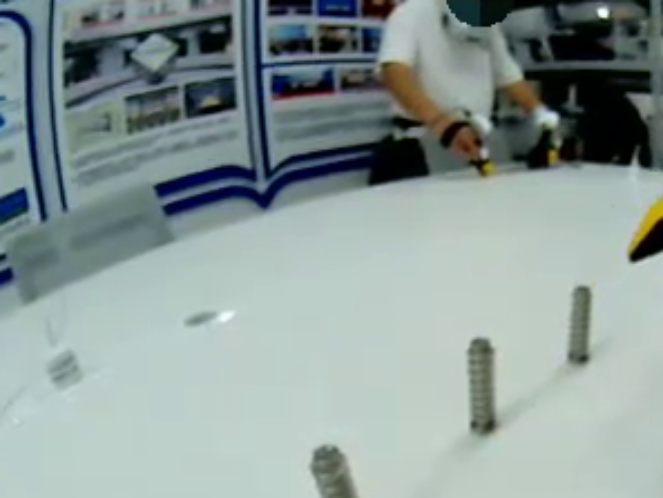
Operator: Point (423, 300) is how far from the camera?
Robot: 47.0 centimeters.
Operator: Point (309, 103) is how far from the camera?
Robot: 249.0 centimeters.
Operator: Point (592, 483) is how far from the camera?
Robot: 19.1 centimeters.
Operator: Point (394, 492) is how far from the camera?
Robot: 22.2 centimeters.
Operator: Point (170, 79) is how far from the camera?
Robot: 206.5 centimeters.
